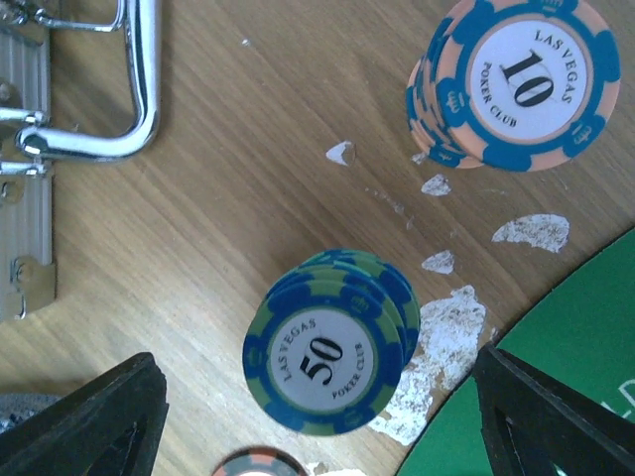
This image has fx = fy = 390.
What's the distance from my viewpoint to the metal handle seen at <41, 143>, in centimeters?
Looks like 11.1 cm.
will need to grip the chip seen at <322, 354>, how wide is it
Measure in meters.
0.039 m wide.
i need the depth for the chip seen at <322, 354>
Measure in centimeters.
Roughly 9.6 cm.
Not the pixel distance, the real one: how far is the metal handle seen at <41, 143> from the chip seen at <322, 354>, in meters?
About 0.100 m.
